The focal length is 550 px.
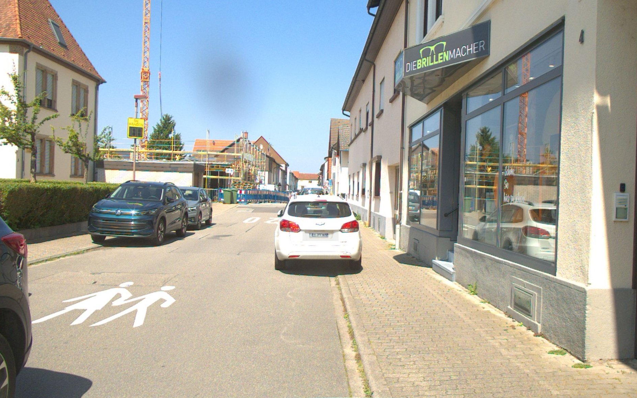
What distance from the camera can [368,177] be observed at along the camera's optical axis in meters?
25.4

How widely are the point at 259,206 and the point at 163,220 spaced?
78.5 ft

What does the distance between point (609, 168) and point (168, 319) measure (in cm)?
505

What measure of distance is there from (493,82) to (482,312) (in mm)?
3801

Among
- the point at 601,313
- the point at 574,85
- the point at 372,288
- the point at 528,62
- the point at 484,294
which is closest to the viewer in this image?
the point at 601,313

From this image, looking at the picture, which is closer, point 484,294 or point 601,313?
point 601,313

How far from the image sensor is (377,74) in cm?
2326

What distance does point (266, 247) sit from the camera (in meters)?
15.1

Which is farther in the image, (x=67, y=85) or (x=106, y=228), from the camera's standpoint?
(x=67, y=85)

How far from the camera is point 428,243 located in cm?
1192

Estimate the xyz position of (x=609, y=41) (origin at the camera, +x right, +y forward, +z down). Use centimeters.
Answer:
(266, 496, -136)

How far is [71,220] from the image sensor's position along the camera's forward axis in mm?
16918

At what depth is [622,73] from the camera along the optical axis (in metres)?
4.98

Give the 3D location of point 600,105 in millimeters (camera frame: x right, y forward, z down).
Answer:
(2573, 4970, -813)

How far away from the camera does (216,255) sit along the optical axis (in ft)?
42.8

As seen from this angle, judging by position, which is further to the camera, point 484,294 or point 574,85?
point 484,294

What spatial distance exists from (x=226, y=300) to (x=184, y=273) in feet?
8.53

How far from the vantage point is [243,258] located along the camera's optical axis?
1264 centimetres

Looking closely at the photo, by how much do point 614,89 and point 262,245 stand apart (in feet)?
37.8

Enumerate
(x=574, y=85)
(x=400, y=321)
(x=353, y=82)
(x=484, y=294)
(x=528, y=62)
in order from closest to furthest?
(x=574, y=85), (x=400, y=321), (x=528, y=62), (x=484, y=294), (x=353, y=82)

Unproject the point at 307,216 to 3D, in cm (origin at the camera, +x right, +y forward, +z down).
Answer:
(-21, 1057, 32)

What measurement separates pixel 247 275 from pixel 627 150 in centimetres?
699

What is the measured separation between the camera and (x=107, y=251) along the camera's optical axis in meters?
13.4
